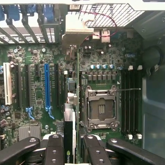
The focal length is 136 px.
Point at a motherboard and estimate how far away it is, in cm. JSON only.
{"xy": [33, 100], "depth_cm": 29.0}
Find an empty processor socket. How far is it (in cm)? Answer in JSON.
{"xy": [100, 108], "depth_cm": 29.4}
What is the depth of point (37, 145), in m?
0.094
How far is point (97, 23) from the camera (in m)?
0.232
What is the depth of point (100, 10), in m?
0.185
